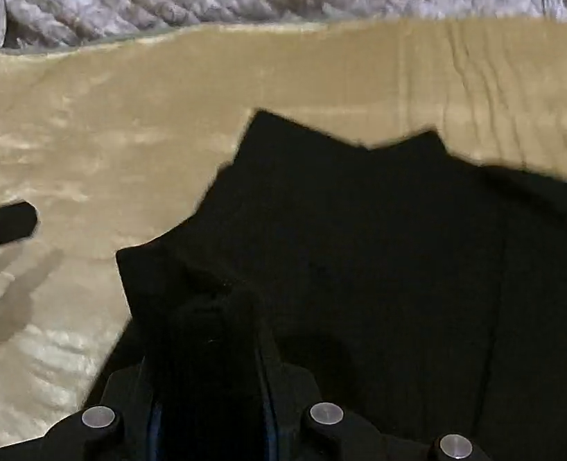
[INFO] point (518, 355) depth: 0.14 m
[INFO] point (494, 81)-point (317, 213) closer to camera: Point (317, 213)
[INFO] point (529, 250) camera range: 0.17 m
[INFO] point-to-point distance point (518, 355)–point (110, 130): 0.33 m
[INFO] farther from camera (point (372, 387) vs point (110, 130)): Point (110, 130)
